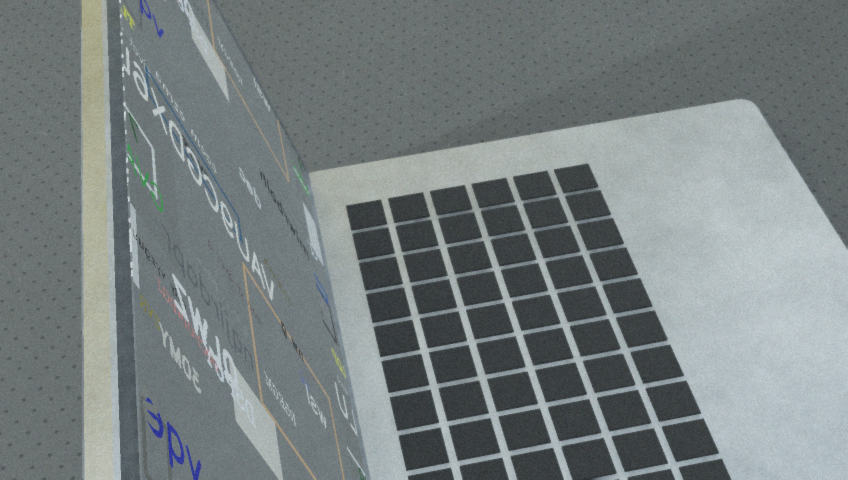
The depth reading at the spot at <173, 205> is 35.8 cm.
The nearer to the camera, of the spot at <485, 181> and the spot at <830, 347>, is the spot at <830, 347>.
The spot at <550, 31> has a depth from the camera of 70.2 cm.
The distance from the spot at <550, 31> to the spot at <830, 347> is 25.8 cm.
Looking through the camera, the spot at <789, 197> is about 57.7 cm away.
